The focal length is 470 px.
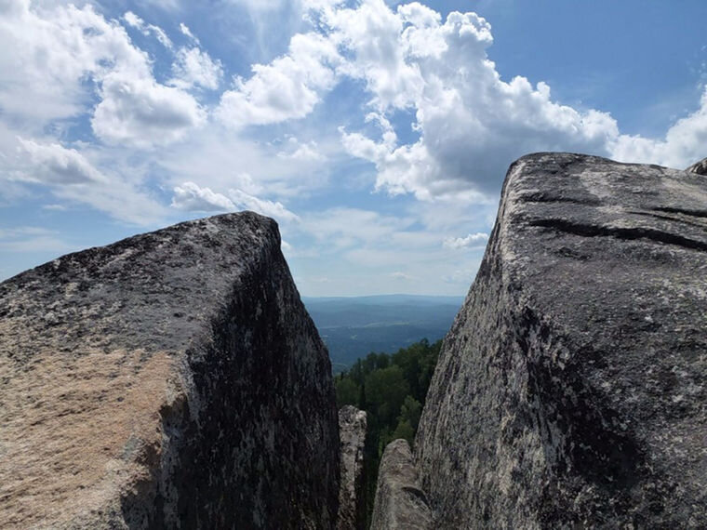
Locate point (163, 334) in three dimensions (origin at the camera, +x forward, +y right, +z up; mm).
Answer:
(4812, -1939, -707)

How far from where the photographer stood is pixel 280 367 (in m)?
6.63

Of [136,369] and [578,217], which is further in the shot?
[578,217]

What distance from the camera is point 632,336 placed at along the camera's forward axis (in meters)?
4.38

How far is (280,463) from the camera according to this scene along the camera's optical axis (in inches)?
237

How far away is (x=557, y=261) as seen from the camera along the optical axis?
218 inches

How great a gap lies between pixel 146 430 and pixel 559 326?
3855 millimetres

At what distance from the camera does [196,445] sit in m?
4.41

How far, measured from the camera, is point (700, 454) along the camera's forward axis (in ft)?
11.6

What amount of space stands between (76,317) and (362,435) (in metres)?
6.73

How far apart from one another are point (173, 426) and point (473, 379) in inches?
155

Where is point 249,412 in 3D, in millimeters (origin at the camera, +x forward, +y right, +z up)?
(5500, -1208, -1718)

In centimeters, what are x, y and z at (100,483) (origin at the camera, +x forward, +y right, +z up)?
(345, -185, -160)

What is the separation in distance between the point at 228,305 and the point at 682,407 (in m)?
4.55

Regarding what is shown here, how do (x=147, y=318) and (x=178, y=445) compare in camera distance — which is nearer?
(x=178, y=445)

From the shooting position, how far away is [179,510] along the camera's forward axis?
4.02 m

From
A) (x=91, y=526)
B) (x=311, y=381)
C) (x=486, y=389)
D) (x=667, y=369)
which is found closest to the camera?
(x=91, y=526)

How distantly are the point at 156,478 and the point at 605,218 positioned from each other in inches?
233

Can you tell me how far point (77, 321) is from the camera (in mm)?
4824

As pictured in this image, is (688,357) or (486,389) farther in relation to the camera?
(486,389)

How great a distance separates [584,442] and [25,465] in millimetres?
4526

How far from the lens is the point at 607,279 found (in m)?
5.07

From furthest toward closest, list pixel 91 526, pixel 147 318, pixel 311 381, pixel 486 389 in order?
pixel 311 381 → pixel 486 389 → pixel 147 318 → pixel 91 526
